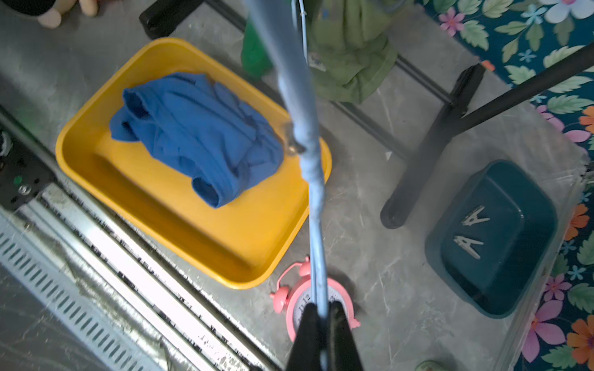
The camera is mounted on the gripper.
[request] In this picture, how far from the camera is pixel <162, 11> (m)? Digits only.
[reply] 0.486
[request] What's the camera depth reading for pixel <41, 255> (m)? Digits only.
[reply] 0.439
[request] Going by depth from the camera, is pixel <573, 138> the nearer one relative to pixel <251, 222>?
[reply] nope
[request] Distance of pixel <162, 11> relative to pixel <517, 131> (m)? Digits only.
[reply] 0.756
[request] What's the range from the camera to pixel <517, 131> (m)? Digits only.
[reply] 0.560
[request] Camera distance of pixel <588, 98> (m)? Digits only.
[reply] 0.500
[request] Let me know the depth of pixel <502, 317>. Report lengths in m. Digits only.
[reply] 0.434
